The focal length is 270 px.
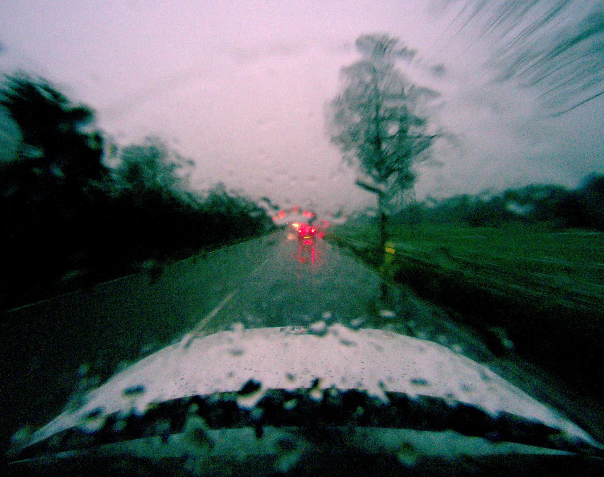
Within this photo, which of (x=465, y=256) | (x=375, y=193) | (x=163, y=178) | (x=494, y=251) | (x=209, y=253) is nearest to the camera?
(x=209, y=253)

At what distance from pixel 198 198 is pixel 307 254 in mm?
14809

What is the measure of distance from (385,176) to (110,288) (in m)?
15.3

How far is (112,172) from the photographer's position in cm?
1979

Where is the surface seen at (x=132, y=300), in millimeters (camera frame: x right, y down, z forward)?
(-3559, 1280, 5666)

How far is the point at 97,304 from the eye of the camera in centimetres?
536

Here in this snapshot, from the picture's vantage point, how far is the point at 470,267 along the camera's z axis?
16373 mm

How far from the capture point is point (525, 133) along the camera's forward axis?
5688mm

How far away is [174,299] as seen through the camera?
19.1 feet

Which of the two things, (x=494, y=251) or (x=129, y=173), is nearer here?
(x=129, y=173)

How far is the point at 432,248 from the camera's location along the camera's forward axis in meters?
31.3

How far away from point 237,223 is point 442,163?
31789 millimetres

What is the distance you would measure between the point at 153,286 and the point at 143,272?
2892 millimetres

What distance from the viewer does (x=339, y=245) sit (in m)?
20.4

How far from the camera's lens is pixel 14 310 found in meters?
5.10

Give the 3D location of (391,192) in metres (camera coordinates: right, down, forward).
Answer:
(5.71, -2.88, 17.18)

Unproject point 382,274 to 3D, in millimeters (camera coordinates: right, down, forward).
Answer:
(2542, 1106, 8661)

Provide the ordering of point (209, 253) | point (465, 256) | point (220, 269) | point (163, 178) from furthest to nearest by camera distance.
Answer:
point (163, 178) > point (465, 256) > point (209, 253) > point (220, 269)

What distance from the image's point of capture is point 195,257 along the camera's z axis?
13.7 m

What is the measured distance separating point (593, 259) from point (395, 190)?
625 inches

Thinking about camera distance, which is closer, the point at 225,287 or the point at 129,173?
the point at 225,287

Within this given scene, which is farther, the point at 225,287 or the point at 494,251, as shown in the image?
the point at 494,251

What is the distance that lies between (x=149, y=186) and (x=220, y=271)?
51.7 ft
